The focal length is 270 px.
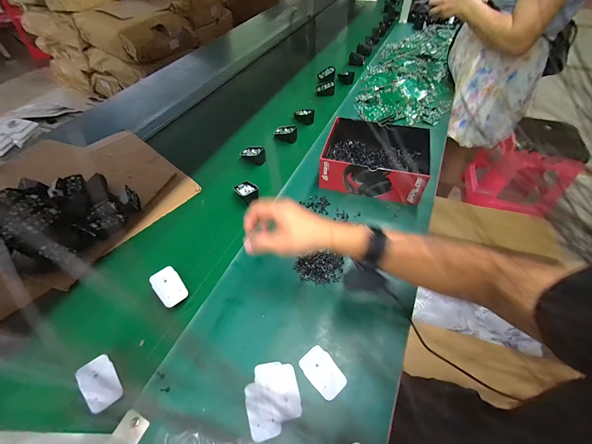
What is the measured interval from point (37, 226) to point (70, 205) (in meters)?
0.07

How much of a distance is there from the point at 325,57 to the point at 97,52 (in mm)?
1566

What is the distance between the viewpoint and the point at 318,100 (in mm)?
978

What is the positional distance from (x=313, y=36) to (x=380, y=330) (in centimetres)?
194.7

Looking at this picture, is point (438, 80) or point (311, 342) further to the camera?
point (438, 80)

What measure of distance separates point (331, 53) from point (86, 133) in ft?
3.67

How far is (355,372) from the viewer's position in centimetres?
40.7

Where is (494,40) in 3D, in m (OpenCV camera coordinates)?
(0.678, -0.618, 0.910)

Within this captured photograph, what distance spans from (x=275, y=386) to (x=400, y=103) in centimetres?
84.9

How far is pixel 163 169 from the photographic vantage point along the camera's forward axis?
727 mm

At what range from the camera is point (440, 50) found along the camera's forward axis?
121.6 cm

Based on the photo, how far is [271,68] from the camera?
180.1 centimetres

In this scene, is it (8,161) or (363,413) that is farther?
(8,161)

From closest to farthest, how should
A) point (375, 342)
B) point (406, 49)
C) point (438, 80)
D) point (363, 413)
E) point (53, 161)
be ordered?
point (363, 413) < point (375, 342) < point (53, 161) < point (438, 80) < point (406, 49)

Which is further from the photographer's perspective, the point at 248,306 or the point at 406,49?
the point at 406,49

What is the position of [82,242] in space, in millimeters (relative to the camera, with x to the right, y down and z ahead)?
(-444, 42, 555)

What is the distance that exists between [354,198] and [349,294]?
243 millimetres

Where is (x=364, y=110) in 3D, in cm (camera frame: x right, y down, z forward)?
(22.5, -36.6, 87.3)

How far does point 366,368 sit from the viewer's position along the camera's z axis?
0.41 m

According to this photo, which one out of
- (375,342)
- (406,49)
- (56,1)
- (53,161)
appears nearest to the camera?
(375,342)

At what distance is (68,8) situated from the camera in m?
1.65

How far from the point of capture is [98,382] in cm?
38.4

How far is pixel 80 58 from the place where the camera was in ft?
6.10
